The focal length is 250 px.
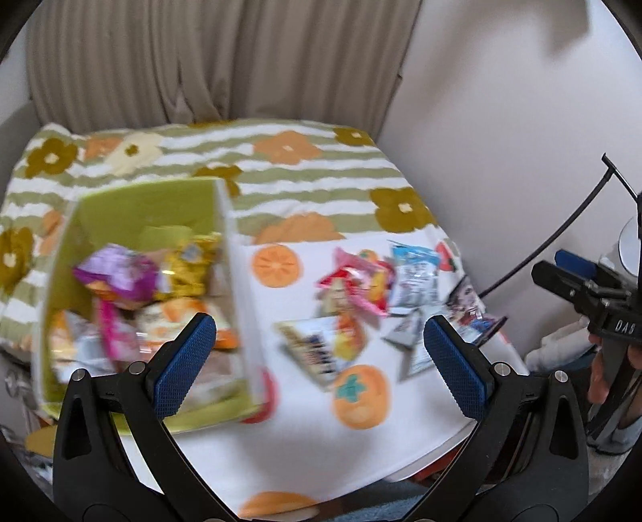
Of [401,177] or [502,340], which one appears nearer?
[502,340]

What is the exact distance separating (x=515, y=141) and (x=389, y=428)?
92.6 cm

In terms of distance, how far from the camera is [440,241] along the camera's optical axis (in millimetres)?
494

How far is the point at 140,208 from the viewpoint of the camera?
0.971 ft

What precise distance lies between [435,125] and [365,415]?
1.157 m

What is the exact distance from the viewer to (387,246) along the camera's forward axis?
0.479 meters

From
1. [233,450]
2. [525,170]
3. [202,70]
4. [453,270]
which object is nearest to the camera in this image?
[233,450]

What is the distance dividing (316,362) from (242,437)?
0.451 ft

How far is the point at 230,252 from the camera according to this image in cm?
25.9

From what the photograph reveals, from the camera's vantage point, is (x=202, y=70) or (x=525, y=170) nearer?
(x=525, y=170)

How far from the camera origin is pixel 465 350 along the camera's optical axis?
0.251 ft

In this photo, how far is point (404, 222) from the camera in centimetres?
80.1

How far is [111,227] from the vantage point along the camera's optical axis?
10.99 inches

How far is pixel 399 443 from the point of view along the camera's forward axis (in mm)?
238

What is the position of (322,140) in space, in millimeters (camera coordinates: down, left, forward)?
(-503, -11, 1081)

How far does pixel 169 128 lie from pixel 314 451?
49.61 inches

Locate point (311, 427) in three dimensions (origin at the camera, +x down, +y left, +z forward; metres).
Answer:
(0.220, 0.011, 0.245)
